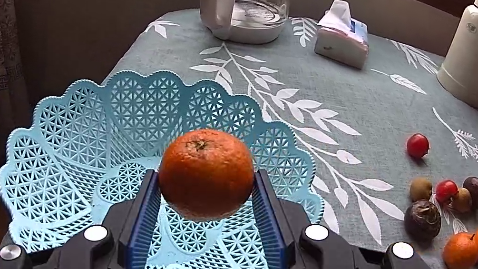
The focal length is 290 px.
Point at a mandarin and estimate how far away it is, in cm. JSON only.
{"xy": [206, 171], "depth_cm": 10.4}
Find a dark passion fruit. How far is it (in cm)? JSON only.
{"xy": [422, 220], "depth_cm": 19.4}
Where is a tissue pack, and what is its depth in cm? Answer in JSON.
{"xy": [343, 35], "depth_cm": 43.9}
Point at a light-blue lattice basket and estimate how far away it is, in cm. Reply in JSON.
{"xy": [73, 145], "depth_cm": 21.8}
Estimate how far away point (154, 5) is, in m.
0.741
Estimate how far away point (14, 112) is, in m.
0.840
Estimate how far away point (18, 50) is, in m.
0.798
